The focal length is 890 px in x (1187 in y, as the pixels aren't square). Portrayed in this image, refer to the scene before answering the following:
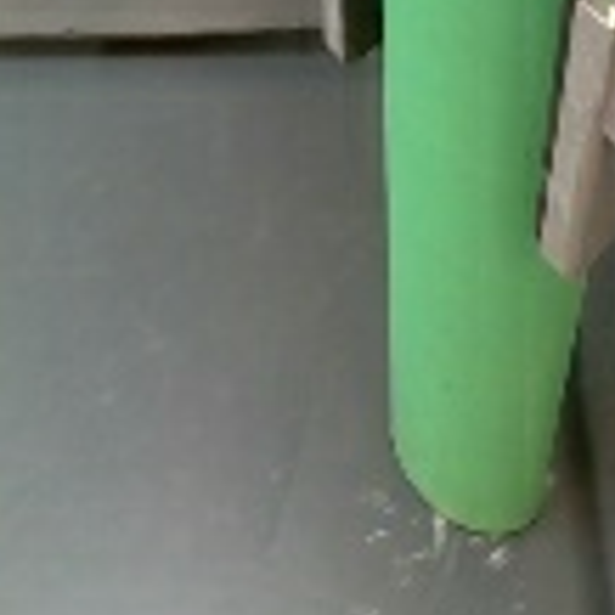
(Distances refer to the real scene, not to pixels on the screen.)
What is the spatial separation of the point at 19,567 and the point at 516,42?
0.17 m

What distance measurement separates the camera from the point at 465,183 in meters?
0.15

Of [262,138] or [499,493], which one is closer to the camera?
[499,493]

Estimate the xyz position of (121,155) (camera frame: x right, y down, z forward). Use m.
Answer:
(-0.059, -0.037, 0.291)

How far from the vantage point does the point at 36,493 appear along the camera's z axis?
0.792 ft

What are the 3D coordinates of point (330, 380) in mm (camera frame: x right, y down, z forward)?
(7, 15, 246)

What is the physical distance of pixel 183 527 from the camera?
9.15 inches

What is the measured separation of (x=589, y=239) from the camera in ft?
0.46

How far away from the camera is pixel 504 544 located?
8.63 inches

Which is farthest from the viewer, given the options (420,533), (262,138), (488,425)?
(262,138)

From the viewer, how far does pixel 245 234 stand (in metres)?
0.27

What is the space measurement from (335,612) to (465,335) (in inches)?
2.77

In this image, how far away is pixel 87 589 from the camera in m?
0.23

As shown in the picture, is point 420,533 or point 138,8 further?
point 138,8

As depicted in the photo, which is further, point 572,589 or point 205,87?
point 205,87

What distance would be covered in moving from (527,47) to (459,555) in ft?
0.38

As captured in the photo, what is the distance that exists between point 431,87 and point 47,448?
0.15 metres

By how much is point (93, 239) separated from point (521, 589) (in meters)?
0.15

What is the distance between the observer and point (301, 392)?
24.6 centimetres

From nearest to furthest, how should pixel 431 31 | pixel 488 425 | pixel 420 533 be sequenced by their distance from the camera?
pixel 431 31 < pixel 488 425 < pixel 420 533

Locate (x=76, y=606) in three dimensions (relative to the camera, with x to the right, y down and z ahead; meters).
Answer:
(-0.056, 0.055, 0.226)

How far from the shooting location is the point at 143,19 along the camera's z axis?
0.996ft

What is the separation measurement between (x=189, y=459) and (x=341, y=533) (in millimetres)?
44
